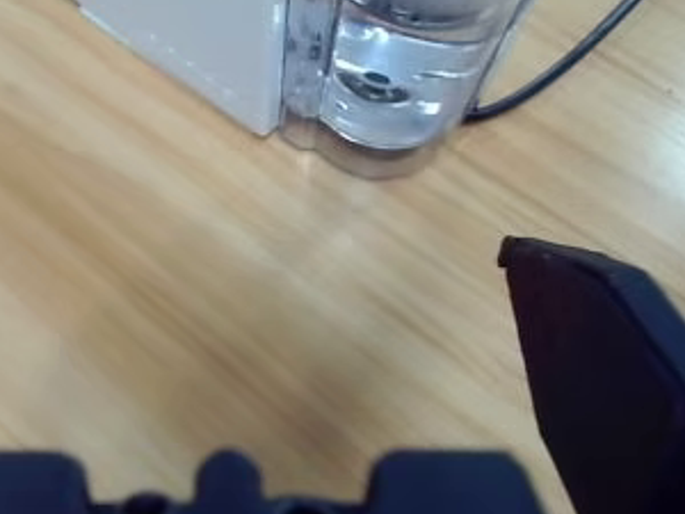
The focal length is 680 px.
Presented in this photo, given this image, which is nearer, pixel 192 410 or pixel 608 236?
pixel 192 410

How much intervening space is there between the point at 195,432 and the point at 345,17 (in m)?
0.164

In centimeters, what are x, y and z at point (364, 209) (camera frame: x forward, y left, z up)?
(31.3, -0.9, 2.1)

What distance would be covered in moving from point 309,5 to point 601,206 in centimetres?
16.5

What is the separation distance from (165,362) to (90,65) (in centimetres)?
16.0

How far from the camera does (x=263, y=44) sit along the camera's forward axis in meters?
0.263

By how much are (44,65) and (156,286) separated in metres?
0.135

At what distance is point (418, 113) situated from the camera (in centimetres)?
28.0

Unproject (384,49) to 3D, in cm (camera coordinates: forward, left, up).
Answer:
(24.7, -1.4, 7.2)

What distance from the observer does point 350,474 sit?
10.36 inches

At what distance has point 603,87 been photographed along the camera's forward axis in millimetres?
356

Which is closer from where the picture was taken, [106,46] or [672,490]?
[672,490]

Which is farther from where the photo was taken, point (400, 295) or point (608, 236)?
point (608, 236)

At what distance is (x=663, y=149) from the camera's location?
34.5 cm

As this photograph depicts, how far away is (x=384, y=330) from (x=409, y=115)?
3.44 inches

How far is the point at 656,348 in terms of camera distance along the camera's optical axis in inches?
3.50

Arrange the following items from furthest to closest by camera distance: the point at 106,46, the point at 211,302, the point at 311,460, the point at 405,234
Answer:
1. the point at 106,46
2. the point at 405,234
3. the point at 211,302
4. the point at 311,460

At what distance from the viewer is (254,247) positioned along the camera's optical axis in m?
0.298

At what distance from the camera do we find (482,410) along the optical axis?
28.1 centimetres

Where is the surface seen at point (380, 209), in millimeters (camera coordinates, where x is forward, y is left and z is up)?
(314, -16, 21)

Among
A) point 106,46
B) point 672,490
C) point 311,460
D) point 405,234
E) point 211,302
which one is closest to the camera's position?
point 672,490

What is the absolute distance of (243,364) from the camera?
0.275m

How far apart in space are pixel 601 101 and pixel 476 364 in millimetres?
150
